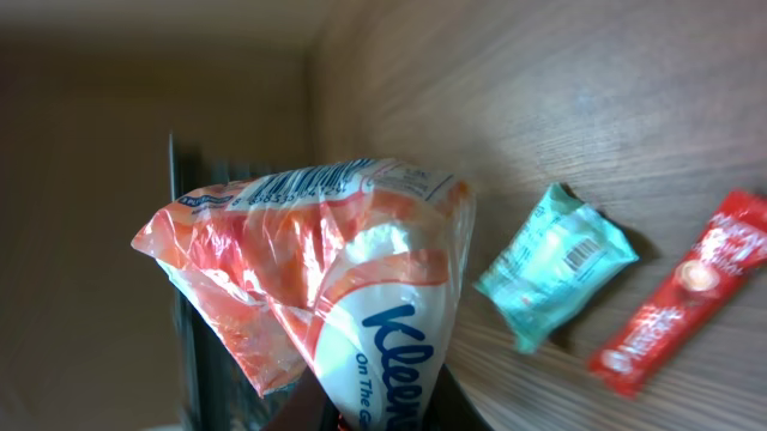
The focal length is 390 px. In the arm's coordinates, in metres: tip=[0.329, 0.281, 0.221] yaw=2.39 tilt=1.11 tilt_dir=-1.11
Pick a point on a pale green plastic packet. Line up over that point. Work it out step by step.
Pale green plastic packet: pixel (568, 252)
Spot straight below the gripper: (764, 263)
Error right in the picture ~ -0.098 m
Error up in the picture ~ -0.011 m (measured in the arm's xy plane; from this camera angle, the point appears above the landing spot)
Picture right, in the arm's axes = (cos(yaw), sin(yaw)) = (cos(2.39), sin(2.39)) = (-0.731, 0.683)
Picture up, in the arm's axes = (-sin(yaw), cos(yaw)) = (-0.683, -0.731)
Move = error right * picture right + error up * picture up = -0.098 * (-0.731, 0.683) + (-0.011) * (-0.683, -0.731) = (0.079, -0.059) m
Target = tip + move = (0.329, 0.281) + (0.079, -0.059) = (0.408, 0.222) m
Length of the move = sqrt(0.079**2 + (-0.059)**2) = 0.099 m
Lined up to begin with (within 0.02 m)? 0.099 >= 0.02, so no
